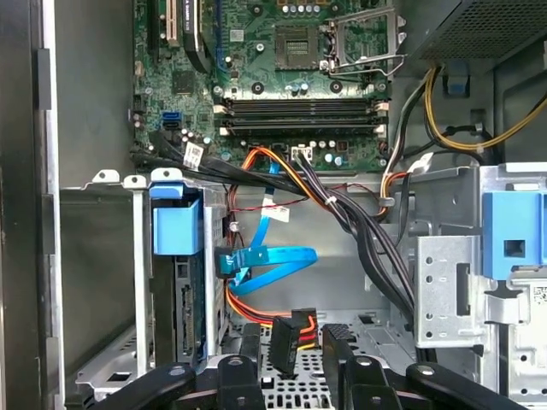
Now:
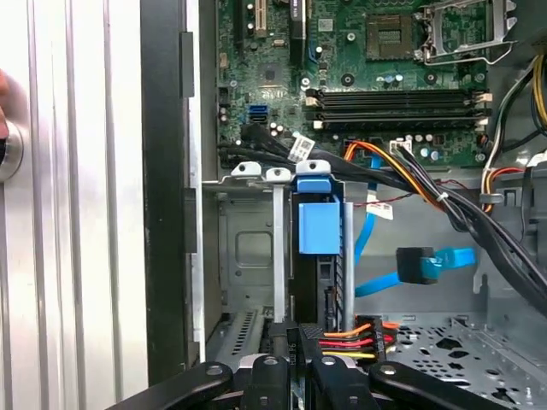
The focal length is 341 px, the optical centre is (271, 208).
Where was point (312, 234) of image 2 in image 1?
[166, 236]
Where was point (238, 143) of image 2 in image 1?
[150, 148]
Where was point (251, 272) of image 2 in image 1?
hidden
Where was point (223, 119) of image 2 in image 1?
[137, 125]
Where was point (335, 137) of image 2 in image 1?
[242, 143]
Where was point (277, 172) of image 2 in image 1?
[134, 180]
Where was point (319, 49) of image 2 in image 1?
[228, 58]
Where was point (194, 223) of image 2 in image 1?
[52, 226]
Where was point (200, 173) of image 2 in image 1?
[57, 181]
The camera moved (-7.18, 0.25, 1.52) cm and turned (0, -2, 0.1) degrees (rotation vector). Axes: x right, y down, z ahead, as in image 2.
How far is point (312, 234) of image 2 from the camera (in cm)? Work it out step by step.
Match in image 1: (166, 236)
Lens distortion: small
Without the rotation = (166, 236) rotated by (0, 2, -0.1) degrees = (179, 236)
Disparity in x = 179 - 312 = -133 px
Pixels from centre = 179 - 271 = -92 px
Depth = (focal length · move right - pixels from centre · move ahead) / disparity = (341 · (-7.18) - (-92) · 1.52) / (-133) = (-2448.38 - (-139.84)) / (-133) = -2308.54 / (-133) = 17.4 cm
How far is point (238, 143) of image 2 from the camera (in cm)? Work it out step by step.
Match in image 1: (150, 148)
Lens distortion: small
Without the rotation = (150, 148) rotated by (0, 2, -0.1) degrees = (163, 149)
Disparity in x = 163 - 238 = -75 px
Pixels from centre = 163 - 271 = -108 px
Depth = (focal length · move right - pixels from centre · move ahead) / disparity = (341 · (-7.18) - (-108) · 1.52) / (-75) = (-2448.38 - (-164.16)) / (-75) = -2284.22 / (-75) = 30.5 cm
